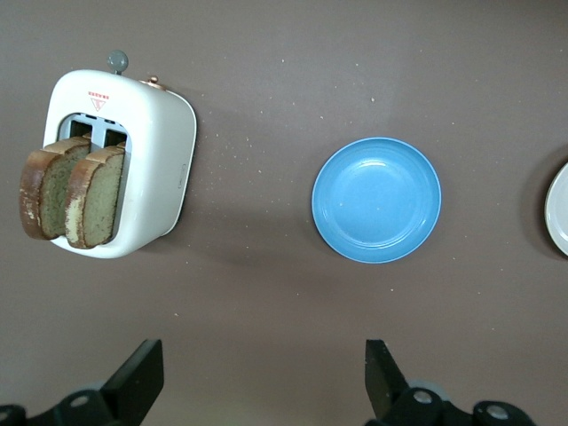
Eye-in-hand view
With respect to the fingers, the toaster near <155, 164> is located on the left.
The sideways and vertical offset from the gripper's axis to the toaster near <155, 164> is 5.9 inches to the left and 4.0 inches up.
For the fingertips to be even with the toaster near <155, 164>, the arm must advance 10.3 inches.
